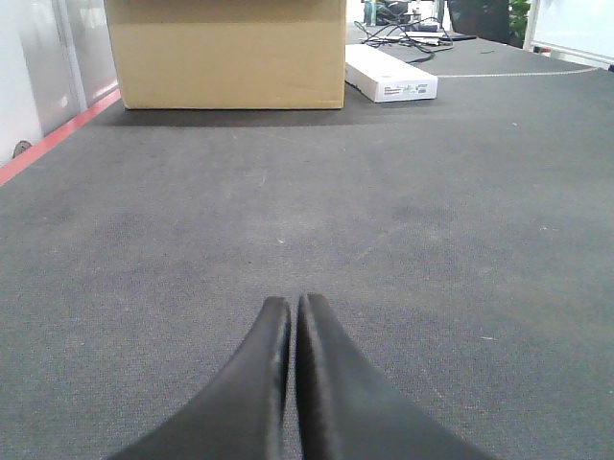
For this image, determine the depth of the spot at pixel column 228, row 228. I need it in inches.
Maybe 20.1 inches.
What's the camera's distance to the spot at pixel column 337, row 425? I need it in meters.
Its depth is about 0.066 meters.
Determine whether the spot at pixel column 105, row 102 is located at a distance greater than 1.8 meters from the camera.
No.
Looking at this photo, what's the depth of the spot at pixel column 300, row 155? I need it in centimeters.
About 72.3 centimeters from the camera.
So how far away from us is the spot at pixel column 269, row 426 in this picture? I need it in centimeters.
Roughly 6.5 centimeters from the viewpoint.
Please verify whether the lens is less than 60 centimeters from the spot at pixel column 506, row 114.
No.
